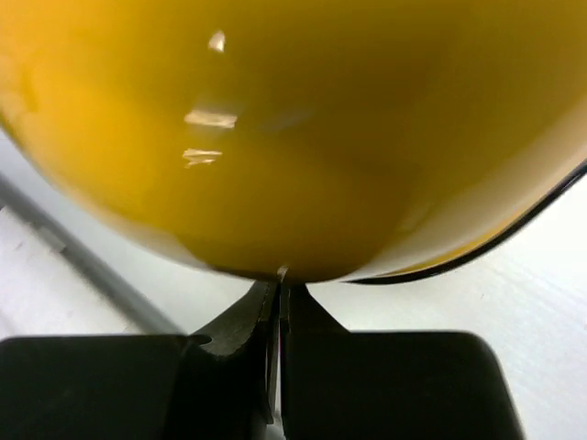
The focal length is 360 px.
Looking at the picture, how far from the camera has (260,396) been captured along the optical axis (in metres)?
0.062

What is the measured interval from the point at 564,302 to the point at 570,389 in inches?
1.87

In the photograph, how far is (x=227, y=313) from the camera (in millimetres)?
90

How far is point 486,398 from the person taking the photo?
30 mm

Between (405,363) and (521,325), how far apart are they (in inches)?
8.70

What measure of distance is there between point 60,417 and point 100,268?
1.108ft

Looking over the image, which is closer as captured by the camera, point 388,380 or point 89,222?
point 388,380

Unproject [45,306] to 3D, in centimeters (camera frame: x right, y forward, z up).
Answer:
(-24.0, 34.4, -8.1)

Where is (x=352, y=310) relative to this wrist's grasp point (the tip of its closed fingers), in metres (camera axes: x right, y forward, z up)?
(0.044, 0.095, -0.040)

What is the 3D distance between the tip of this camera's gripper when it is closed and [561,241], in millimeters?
167

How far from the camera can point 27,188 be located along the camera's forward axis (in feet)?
1.197

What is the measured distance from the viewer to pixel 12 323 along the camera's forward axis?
359mm

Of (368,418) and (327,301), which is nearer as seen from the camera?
(368,418)

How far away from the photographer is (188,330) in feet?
0.944

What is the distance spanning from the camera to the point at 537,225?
0.209m

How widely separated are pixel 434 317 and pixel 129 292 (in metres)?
0.246

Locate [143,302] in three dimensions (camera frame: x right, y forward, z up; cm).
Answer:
(-12.9, 30.6, -6.7)

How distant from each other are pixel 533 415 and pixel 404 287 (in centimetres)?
9.9

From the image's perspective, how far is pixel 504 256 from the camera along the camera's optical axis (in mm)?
214

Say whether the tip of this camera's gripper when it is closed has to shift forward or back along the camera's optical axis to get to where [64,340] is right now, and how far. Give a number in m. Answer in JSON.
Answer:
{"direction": "back", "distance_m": 0.115}

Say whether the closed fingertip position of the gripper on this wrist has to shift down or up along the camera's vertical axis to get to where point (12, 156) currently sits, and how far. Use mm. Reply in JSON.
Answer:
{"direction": "up", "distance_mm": 89}

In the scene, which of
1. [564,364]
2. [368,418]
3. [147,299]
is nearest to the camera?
[368,418]

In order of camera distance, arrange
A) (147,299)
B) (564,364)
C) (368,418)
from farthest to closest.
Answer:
(147,299)
(564,364)
(368,418)

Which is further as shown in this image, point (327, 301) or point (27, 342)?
point (327, 301)

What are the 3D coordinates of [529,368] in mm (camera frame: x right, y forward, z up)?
(135, 207, -84)

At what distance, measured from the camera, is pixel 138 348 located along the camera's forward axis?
0.108 ft

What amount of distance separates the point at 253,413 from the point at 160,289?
0.854ft
